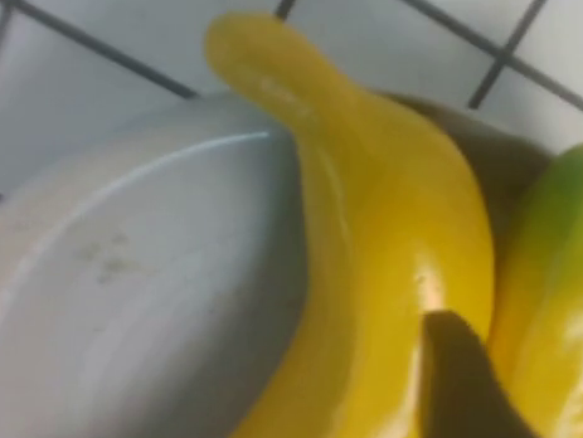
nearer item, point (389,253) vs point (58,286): point (389,253)
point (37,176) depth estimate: 0.171 m
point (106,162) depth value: 0.175 m
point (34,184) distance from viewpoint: 0.173 m
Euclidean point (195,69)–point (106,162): 0.030 m
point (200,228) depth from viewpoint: 0.186 m
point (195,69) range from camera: 0.170 m
